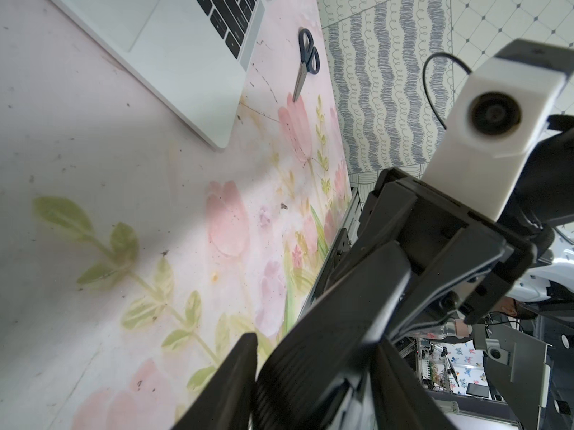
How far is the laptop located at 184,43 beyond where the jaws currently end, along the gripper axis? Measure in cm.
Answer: Close to 15.5 centimetres.
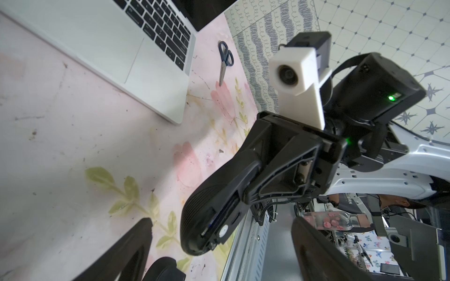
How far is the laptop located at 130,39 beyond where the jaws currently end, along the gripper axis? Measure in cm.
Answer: Close to 16.3 centimetres.
